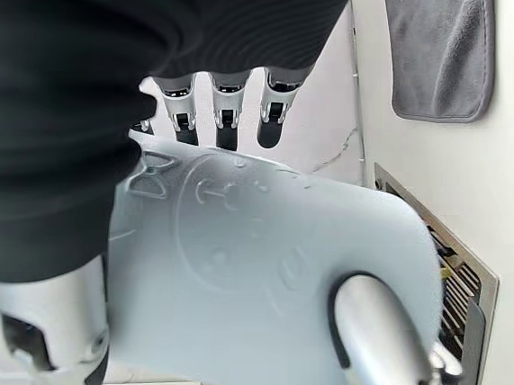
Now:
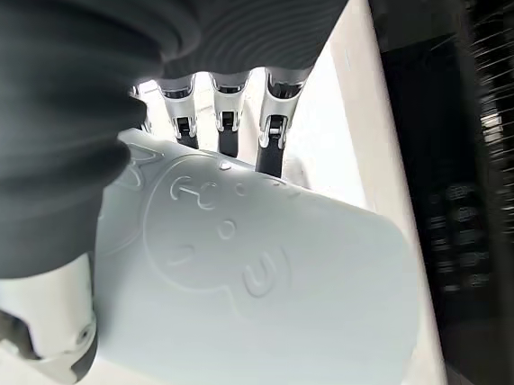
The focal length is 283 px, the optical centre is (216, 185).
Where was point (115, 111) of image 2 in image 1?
on the gripper
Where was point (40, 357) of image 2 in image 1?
on the gripper
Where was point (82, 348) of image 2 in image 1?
on the gripper
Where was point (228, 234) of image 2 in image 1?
moved
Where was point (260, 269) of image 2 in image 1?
moved
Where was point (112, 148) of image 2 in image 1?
on the gripper
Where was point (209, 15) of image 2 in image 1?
on the gripper
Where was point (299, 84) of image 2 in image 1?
on the gripper
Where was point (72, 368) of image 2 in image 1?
on the gripper
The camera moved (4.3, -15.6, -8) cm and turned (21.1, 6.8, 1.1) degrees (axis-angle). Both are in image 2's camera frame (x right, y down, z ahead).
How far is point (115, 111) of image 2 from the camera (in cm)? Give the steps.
In image 1: it moves with the camera, so can't triangulate
Depth ≈ 5.5 cm
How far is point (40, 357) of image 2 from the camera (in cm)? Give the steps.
In image 1: it moves with the camera, so can't triangulate
Depth ≈ 6.9 cm
